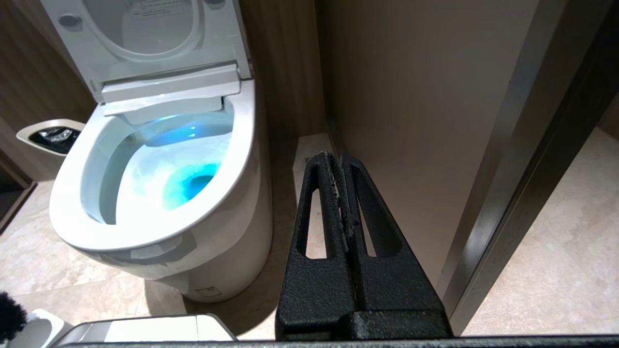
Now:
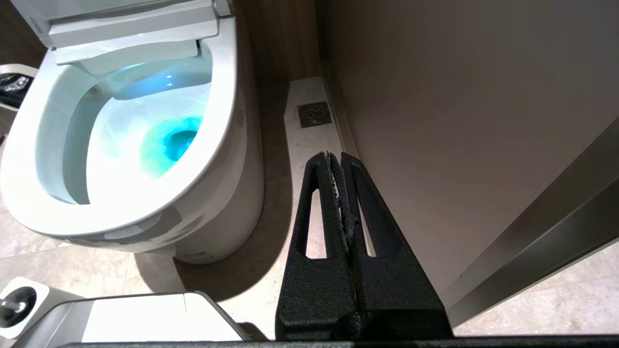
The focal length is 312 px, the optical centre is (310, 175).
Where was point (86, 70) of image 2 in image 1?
[127, 120]
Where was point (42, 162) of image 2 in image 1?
[85, 192]
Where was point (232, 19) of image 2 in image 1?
[252, 81]
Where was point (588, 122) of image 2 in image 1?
[489, 120]
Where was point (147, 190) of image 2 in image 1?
[174, 214]
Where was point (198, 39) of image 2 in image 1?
[223, 96]
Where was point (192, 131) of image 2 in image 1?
[209, 176]
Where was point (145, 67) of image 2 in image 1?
[176, 119]
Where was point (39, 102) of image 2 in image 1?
[87, 145]
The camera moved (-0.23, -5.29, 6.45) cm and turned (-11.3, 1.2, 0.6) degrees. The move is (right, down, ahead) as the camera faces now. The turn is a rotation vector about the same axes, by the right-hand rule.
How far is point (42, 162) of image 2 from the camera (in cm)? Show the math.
Same point in image 1: (85, 192)
Lens distortion: small
Without the rotation = (85, 192) rotated by (11.3, -1.2, -0.6) degrees = (73, 132)
Shift in x = 73 - 42 = 31 px
Pixels from centre = 73 - 310 = -237 px
Depth = (focal length * move right - pixels from centre * move ahead) / shift = (312 * (-0.23) - (-237) * 6.45) / 31 = (-71.76 - (-1528.65)) / 31 = 1456.89 / 31 = 47.0 cm
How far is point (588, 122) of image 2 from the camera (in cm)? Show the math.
Same point in image 1: (489, 120)
Lens distortion: small
Without the rotation = (489, 120) rotated by (11.3, -1.2, -0.6) degrees = (489, 52)
Shift in x = 489 - 588 = -99 px
Pixels from centre = 489 - 310 = 179 px
Depth = (focal length * move right - pixels from centre * move ahead) / shift = (312 * (-0.23) - 179 * 6.45) / (-99) = (-71.76 - 1154.55) / (-99) = -1226.31 / (-99) = 12.4 cm
